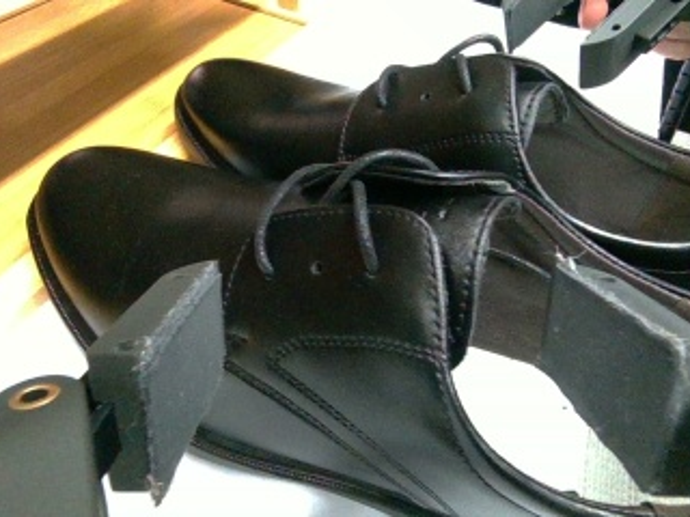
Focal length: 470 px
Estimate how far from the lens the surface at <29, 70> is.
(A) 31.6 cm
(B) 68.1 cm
(A) 31.6 cm

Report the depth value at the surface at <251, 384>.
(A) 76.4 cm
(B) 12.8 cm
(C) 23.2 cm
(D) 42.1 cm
(B) 12.8 cm

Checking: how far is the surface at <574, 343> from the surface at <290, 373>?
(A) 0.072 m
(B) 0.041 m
(A) 0.072 m

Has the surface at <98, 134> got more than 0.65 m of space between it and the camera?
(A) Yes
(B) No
(B) No

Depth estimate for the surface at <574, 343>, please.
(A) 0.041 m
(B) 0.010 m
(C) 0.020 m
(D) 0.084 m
(D) 0.084 m

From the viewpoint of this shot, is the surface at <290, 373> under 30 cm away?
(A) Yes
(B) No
(A) Yes

